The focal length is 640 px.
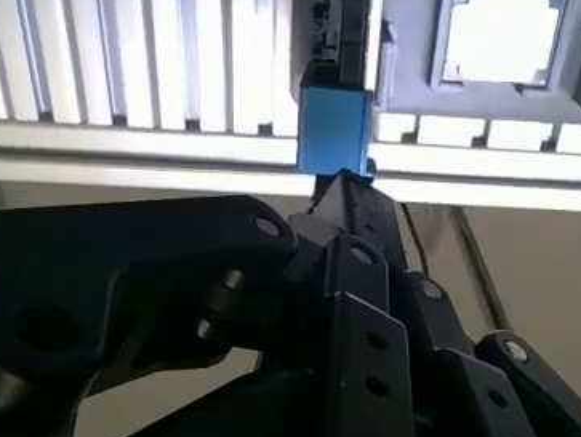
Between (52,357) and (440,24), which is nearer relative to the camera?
(52,357)

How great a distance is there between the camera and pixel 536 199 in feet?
1.186

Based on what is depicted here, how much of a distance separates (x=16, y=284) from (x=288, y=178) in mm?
293

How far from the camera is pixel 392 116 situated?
0.343 metres

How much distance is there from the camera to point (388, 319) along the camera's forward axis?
0.329ft

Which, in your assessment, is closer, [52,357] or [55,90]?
[52,357]

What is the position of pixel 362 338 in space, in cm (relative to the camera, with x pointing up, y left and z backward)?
(-1.8, -1.1, -9.2)

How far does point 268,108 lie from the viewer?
347 millimetres

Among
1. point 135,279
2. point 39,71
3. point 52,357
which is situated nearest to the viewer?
point 52,357

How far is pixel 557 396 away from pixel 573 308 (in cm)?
140.6

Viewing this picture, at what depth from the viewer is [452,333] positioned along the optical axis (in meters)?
0.113

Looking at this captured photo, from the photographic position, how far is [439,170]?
0.358m

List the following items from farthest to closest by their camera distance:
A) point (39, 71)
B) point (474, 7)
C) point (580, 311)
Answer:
1. point (580, 311)
2. point (39, 71)
3. point (474, 7)

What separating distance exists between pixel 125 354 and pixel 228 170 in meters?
0.274

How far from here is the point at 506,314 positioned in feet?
4.543

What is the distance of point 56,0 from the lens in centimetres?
32.5

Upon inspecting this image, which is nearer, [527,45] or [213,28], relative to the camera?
[527,45]

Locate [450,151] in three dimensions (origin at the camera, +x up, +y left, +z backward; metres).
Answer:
(0.037, -0.090, -0.351)

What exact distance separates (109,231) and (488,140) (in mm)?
291

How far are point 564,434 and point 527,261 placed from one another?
1307mm

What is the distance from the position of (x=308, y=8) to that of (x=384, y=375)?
261mm

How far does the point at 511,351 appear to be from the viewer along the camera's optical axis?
0.372 feet

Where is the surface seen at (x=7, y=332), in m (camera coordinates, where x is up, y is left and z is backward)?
(-0.012, 0.031, -0.070)
